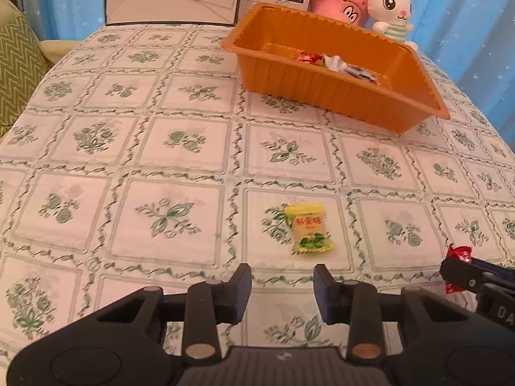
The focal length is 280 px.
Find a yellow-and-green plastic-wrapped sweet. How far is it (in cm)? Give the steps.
Position in the image: (311, 236)
Endpoints: (293, 232), (324, 224)
Apparent size = sqrt((324 - 293)**2 + (232 - 224)**2) = 32 px
Actual size ~ 2.5 cm
Depth = focal length * actual size / apparent size = 280 * 2.5 / 32 = 21.9 cm
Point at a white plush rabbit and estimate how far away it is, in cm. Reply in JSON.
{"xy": [389, 6], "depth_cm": 43.9}
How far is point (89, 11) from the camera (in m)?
0.717
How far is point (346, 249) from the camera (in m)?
0.221
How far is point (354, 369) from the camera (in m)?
0.053
